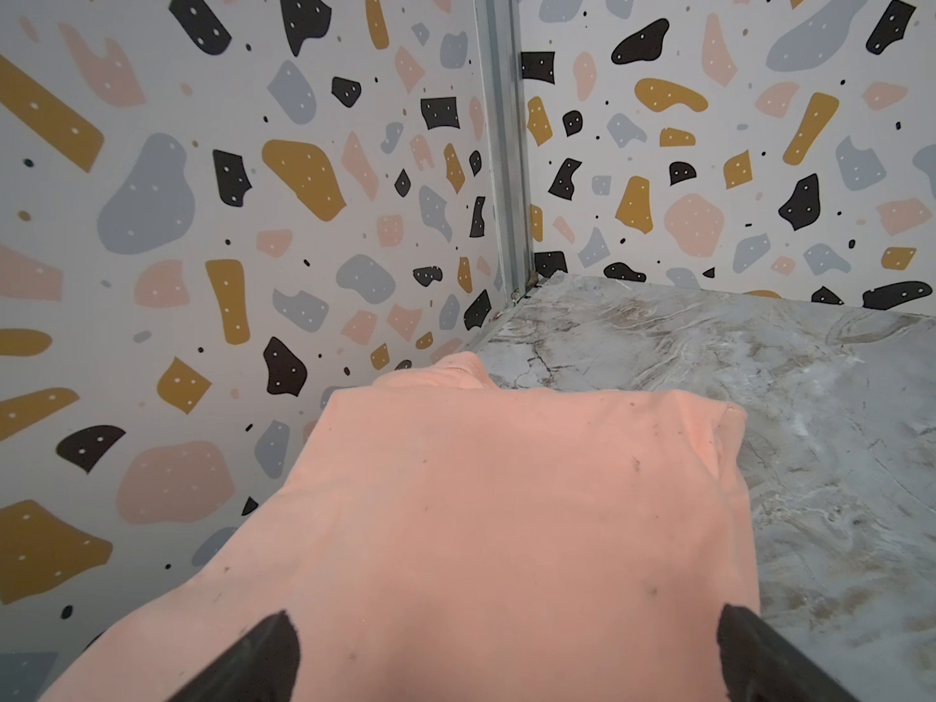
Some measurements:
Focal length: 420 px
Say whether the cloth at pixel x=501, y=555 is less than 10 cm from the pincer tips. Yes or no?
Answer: Yes
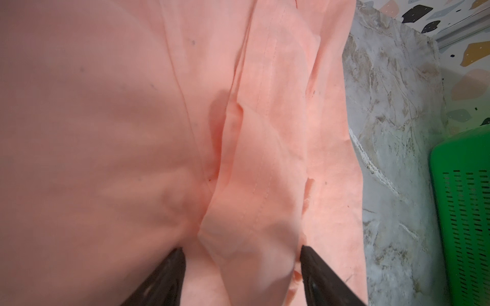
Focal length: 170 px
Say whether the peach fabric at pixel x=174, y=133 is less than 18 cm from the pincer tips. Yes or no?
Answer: Yes
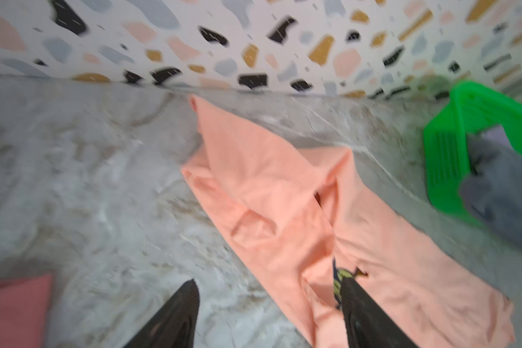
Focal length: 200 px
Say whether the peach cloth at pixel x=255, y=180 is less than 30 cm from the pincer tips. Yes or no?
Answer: Yes
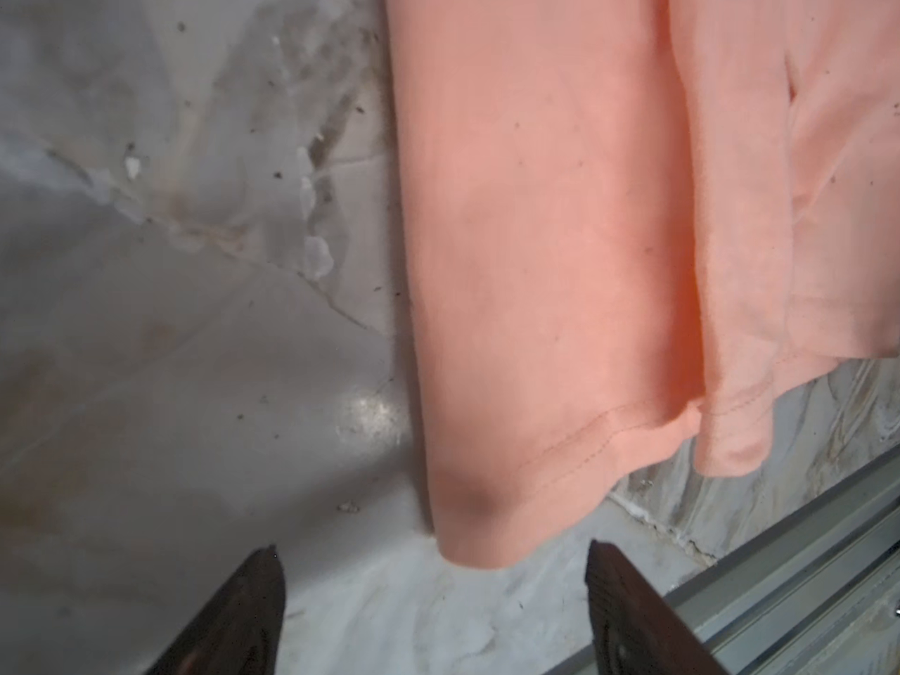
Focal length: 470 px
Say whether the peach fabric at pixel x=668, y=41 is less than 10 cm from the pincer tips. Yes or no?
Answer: No
